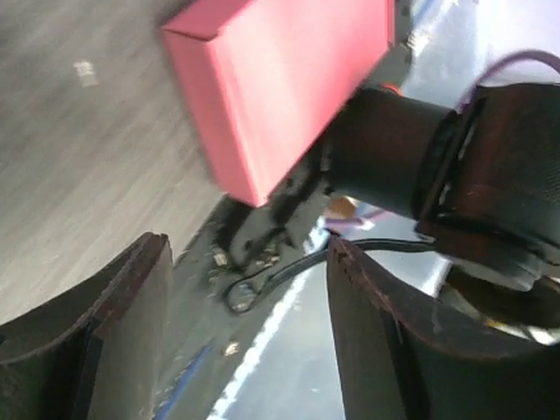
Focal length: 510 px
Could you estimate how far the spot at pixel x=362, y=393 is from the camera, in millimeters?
106
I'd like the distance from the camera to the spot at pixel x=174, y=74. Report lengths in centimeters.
17.9
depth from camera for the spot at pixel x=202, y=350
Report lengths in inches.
10.4
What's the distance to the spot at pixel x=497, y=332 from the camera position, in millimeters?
79
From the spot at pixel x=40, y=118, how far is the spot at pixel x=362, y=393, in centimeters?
11.1
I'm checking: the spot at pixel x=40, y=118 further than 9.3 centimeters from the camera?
Yes.
